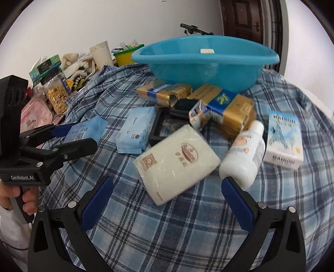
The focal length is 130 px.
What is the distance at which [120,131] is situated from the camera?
17.9 centimetres

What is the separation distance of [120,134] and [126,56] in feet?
1.512

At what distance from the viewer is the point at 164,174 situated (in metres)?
0.115

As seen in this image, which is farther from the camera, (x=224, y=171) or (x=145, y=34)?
(x=145, y=34)

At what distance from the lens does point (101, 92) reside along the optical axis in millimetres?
318

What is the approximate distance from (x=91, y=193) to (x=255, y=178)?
0.523ft

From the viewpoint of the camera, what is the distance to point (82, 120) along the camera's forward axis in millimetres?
257

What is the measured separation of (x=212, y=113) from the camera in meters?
0.153

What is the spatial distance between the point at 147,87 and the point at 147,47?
18.5 centimetres

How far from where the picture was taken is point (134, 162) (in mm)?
130

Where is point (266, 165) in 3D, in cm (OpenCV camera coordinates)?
(12.4, 3.2, 12.0)

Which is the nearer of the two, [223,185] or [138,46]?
[223,185]

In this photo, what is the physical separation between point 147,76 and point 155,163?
310 mm

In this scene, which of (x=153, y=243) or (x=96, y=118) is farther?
(x=96, y=118)

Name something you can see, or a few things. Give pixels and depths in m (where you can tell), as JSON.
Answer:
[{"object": "white lotion bottle", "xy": [244, 155], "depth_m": 0.102}, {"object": "paper cup", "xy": [101, 54], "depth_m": 0.394}, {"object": "Raison box", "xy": [284, 140]}, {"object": "white tissue pack", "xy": [177, 159], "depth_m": 0.121}, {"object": "blue basin", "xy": [208, 62], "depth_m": 0.131}]

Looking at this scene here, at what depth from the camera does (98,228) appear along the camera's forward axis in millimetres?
112

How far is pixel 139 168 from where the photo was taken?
0.124 m

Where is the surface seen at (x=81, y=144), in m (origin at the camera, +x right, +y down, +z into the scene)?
(-0.087, 0.005, 0.111)
